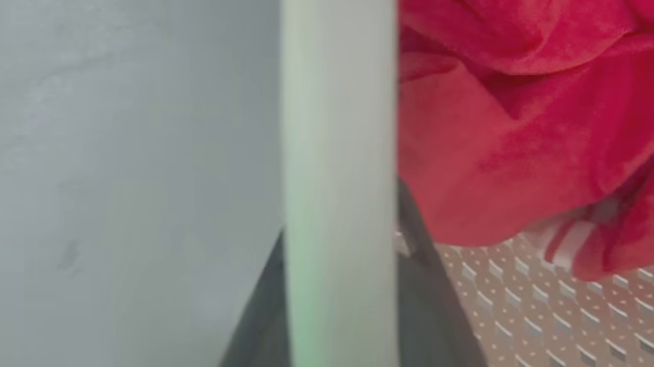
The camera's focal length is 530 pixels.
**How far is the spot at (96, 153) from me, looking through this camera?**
235mm

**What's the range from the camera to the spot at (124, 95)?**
223mm

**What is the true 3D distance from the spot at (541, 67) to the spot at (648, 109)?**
46mm

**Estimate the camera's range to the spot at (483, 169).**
184mm

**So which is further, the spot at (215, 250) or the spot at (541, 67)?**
The spot at (215, 250)

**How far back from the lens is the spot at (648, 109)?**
181mm

